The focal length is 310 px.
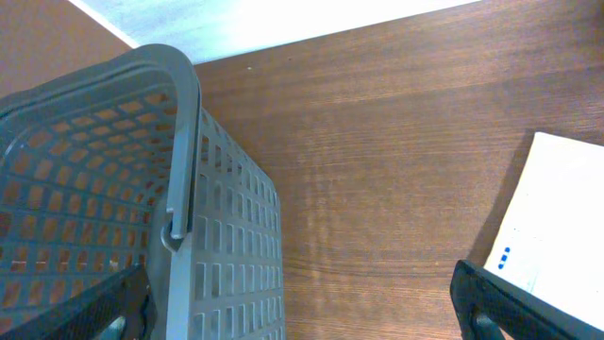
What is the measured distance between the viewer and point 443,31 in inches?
19.25

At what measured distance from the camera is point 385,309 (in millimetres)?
397

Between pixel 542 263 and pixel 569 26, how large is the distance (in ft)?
1.083

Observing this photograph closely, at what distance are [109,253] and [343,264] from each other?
344mm

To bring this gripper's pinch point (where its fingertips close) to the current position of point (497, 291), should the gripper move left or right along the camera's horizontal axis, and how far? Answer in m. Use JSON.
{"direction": "right", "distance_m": 0.049}

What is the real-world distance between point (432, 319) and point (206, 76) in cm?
59.4

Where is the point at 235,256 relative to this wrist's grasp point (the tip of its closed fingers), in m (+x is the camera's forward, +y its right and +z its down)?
(0.195, -0.064, 0.047)

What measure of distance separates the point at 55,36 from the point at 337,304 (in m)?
0.620

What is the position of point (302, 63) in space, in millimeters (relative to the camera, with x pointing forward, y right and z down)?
(567, -2, -198)

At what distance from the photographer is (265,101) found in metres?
0.570

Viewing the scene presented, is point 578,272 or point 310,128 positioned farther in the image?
point 310,128

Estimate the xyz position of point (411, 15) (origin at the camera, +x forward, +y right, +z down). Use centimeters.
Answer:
(51.7, 18.4, -26.4)

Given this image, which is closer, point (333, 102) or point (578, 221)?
point (578, 221)

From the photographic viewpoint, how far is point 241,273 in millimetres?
301

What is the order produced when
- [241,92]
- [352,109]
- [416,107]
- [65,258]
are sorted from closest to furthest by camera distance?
[65,258] → [416,107] → [352,109] → [241,92]

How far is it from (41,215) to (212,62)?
42.3cm

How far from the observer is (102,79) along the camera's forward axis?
27.8 centimetres

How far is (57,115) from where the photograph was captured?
0.326 meters

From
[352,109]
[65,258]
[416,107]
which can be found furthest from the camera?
[352,109]

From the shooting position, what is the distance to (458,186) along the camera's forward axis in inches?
16.23

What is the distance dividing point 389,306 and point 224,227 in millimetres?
253

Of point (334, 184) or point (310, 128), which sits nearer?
point (334, 184)

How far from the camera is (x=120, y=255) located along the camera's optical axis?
468mm

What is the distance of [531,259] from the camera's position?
1.175ft

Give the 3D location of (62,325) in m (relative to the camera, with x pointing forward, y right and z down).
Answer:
(0.062, -0.049, 0.032)

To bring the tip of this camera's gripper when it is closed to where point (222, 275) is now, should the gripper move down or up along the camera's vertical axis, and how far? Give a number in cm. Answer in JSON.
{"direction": "down", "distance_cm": 5.4}

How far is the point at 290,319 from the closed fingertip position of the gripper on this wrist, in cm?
38.4
